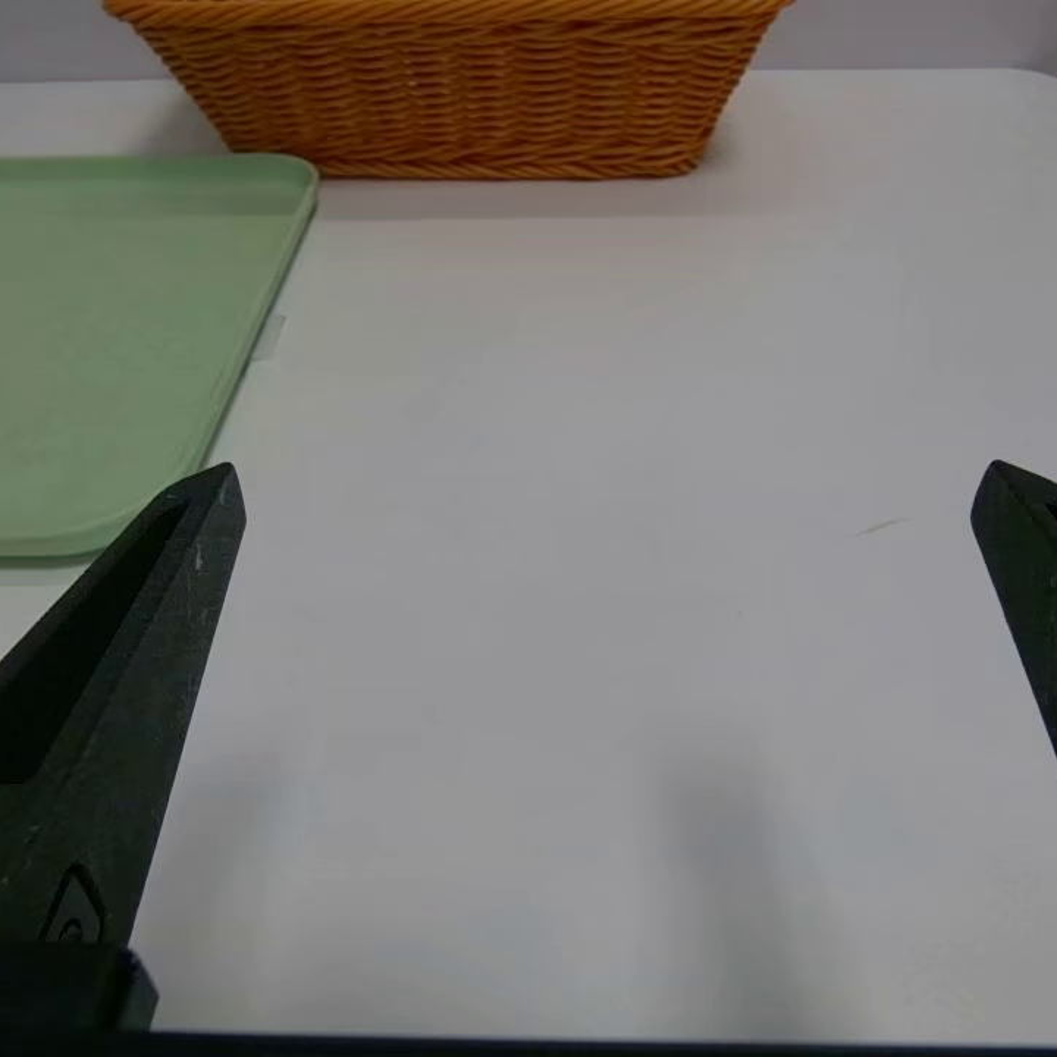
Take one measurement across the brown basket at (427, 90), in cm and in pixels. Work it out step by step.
Physical size ≈ 24.3 cm
Edges: (185, 89), (733, 89)
Size in pixels = 733 − 185 = 548 px
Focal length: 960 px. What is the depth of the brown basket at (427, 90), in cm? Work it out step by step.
Distance = focal length × physical size ÷ size in pixels = 960 × 24.3 ÷ 548 = 42.6 cm
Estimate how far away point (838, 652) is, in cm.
22.9
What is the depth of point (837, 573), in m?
0.25
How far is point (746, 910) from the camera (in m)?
0.18
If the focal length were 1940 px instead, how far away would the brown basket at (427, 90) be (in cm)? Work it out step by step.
Distance = focal length × physical size ÷ size in pixels = 1940 × 24.3 ÷ 548 = 86.0 cm
